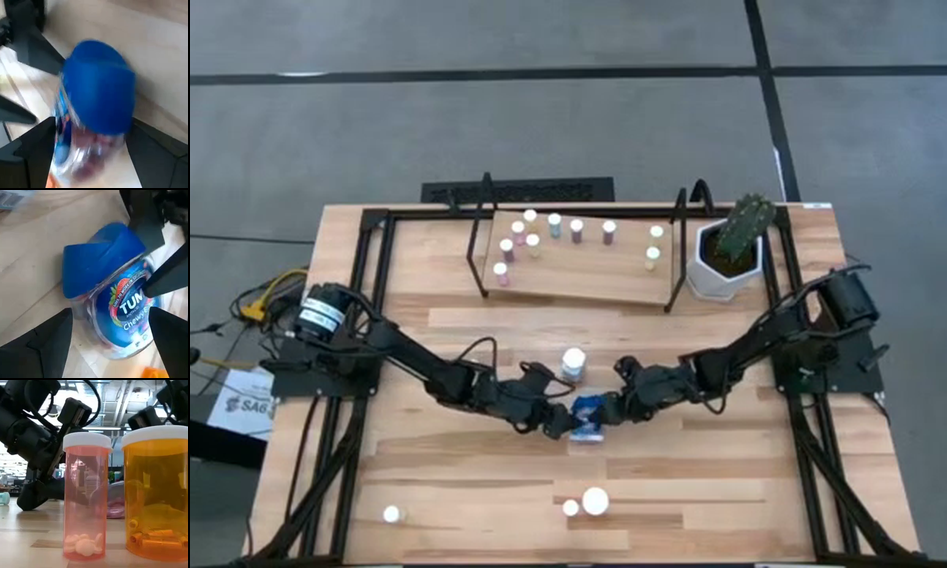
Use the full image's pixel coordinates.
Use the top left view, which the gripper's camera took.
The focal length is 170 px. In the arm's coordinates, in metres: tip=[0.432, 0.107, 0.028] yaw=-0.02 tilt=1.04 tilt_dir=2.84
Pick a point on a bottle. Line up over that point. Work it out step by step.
Bottle: at (93, 120)
Spot straight below the gripper: (91, 124)
Offset right in the image ≈ 0.018 m
Offset up in the image ≈ 0.008 m
Image right, in the arm's axes = (cos(yaw), sin(yaw)) = (cos(-0.02), sin(-0.02)) = (1.000, -0.020)
Image up, in the arm's axes = (-sin(yaw), cos(yaw)) = (0.020, 1.000)
Move = offset right * image right + offset up * image up = 0.018 * (1.000, -0.020) + 0.008 * (0.020, 1.000) = (0.018, 0.008) m
Target = tip + move = (0.432, 0.107) + (0.018, 0.008) = (0.450, 0.115) m
Distance to move = sqrt(0.018^2 + 0.008^2) = 0.01970 m
Already lined up (within 0.02 m)? 0.01970 < 0.02, so yes
